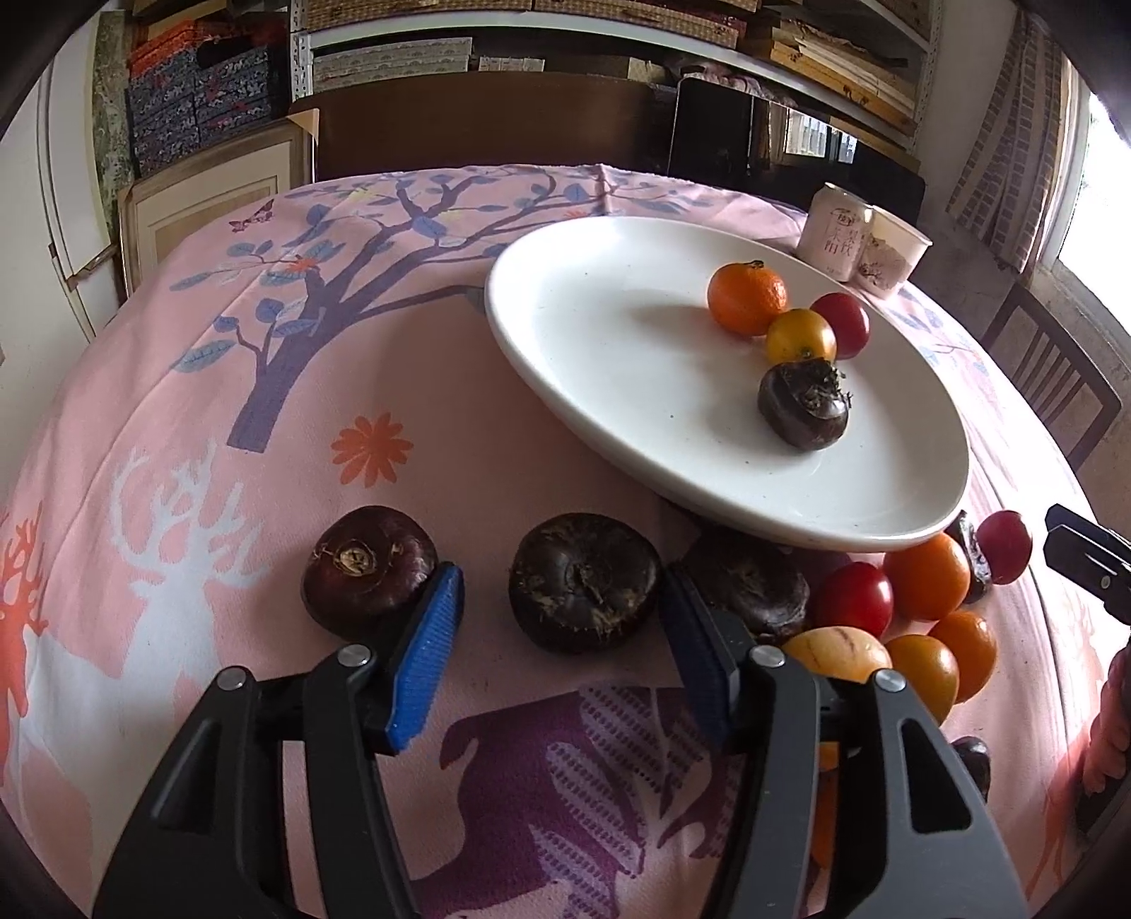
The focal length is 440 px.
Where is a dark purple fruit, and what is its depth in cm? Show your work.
Position in the image: (583, 572)
Opposite edges: (510, 574), (656, 594)
Apparent size = sqrt((656 - 510)^2 + (594 - 574)^2) = 147 px
Physical size ≈ 3.8 cm
Depth = focal length * physical size / apparent size = 440 * 3.8 / 147 = 11.4 cm
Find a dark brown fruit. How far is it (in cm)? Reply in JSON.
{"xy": [743, 575], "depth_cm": 11.4}
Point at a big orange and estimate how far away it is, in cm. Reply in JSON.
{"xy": [917, 579], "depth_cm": 11.5}
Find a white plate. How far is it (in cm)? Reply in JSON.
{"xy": [599, 314], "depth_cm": 21.3}
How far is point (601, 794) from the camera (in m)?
0.091
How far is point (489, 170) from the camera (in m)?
0.406
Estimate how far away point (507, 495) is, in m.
0.147
